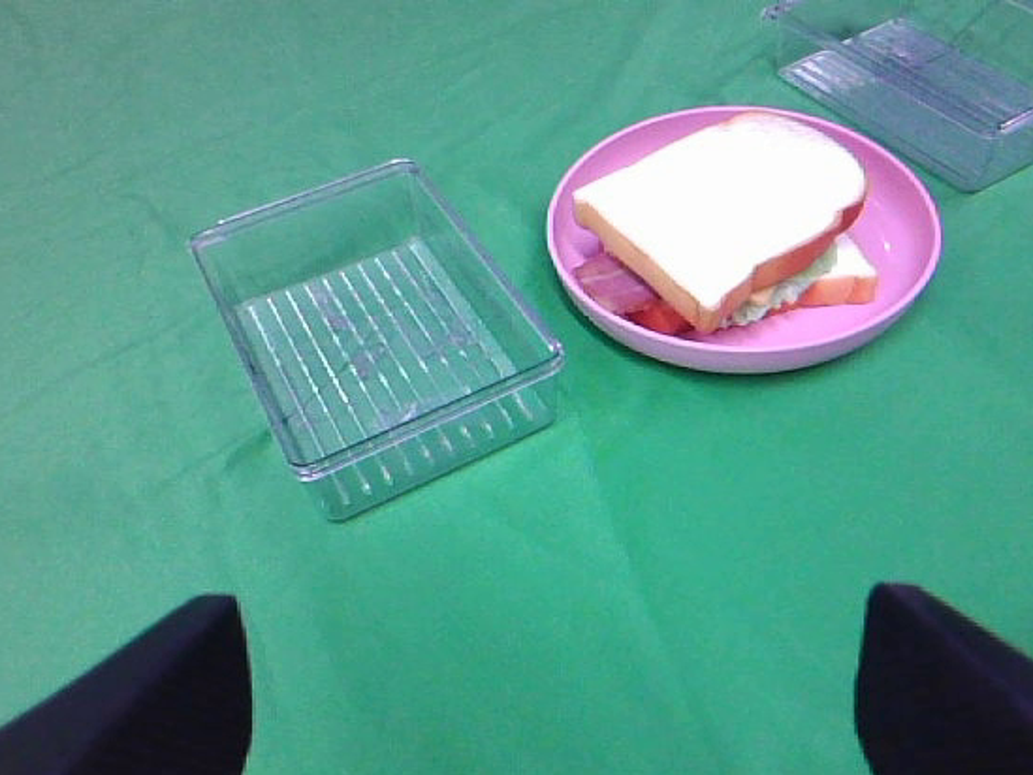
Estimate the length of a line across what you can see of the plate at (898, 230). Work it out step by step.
True span ≈ 20.8 cm
Edges: (546, 238), (939, 238)
Span in pixels = 939 - 546 = 393 px
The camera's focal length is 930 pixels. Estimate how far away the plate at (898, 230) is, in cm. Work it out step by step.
Depth = focal length · true span / span in pixels = 930 · 20.8 / 393 = 49.2 cm
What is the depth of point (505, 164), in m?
0.610
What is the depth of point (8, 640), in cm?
40.6
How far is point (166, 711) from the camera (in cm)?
9.6
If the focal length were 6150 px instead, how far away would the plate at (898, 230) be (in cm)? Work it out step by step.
Depth = focal length · true span / span in pixels = 6150 · 20.8 / 393 = 325.5 cm
